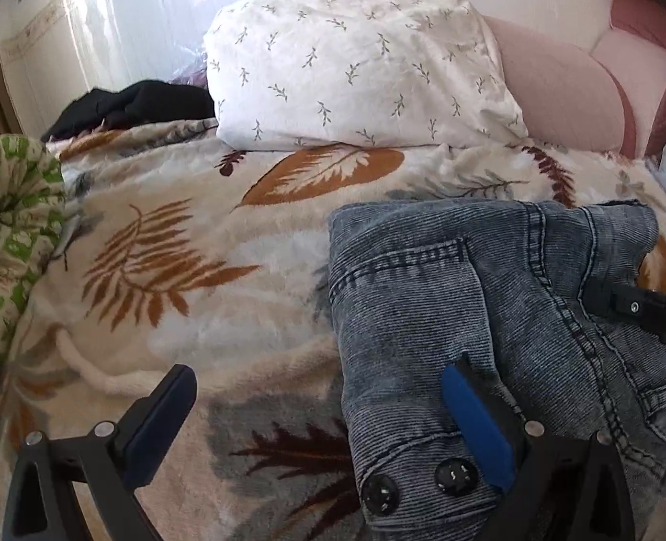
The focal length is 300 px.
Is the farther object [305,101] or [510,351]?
[305,101]

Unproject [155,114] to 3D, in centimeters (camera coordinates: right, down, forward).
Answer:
(-24.1, -22.1, 31.3)

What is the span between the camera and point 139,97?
300 millimetres

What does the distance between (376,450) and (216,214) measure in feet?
0.689

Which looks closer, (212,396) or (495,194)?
(212,396)

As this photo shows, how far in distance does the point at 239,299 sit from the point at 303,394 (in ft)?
0.227

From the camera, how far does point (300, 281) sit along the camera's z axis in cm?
17.3

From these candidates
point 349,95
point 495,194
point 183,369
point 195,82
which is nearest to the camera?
point 183,369

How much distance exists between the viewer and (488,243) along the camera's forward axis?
12.0 cm

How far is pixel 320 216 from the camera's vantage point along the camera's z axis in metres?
0.213

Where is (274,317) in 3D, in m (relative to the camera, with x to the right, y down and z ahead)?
(-0.032, 0.025, 0.155)

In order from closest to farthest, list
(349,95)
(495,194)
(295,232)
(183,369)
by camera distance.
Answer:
(183,369) < (295,232) < (495,194) < (349,95)

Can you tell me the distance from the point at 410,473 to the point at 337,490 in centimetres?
4.0

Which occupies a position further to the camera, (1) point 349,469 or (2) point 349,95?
(2) point 349,95

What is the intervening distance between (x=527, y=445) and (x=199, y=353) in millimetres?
148

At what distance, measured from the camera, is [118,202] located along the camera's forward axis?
259mm

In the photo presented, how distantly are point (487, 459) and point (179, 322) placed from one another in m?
0.163

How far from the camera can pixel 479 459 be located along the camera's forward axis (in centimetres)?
6.5

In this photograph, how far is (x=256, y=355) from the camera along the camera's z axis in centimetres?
13.6

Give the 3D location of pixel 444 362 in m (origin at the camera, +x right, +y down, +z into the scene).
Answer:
(0.042, 0.034, 0.101)

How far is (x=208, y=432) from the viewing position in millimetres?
111

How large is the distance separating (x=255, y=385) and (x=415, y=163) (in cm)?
23.5

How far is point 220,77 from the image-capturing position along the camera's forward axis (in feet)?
0.889
